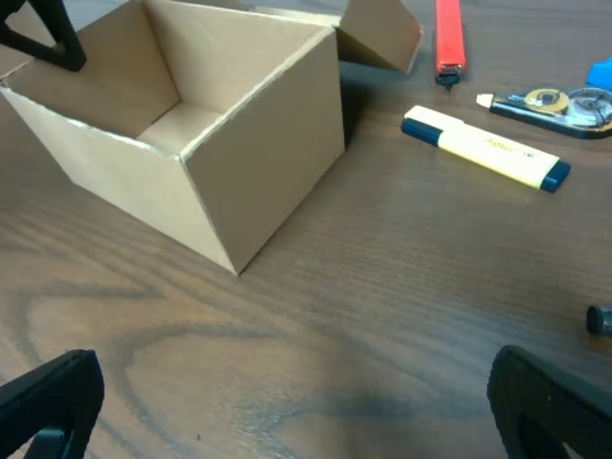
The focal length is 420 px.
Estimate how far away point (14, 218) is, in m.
0.34
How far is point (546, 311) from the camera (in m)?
0.22
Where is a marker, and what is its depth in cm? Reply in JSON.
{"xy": [537, 167], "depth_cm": 26.2}
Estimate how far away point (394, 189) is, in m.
0.29
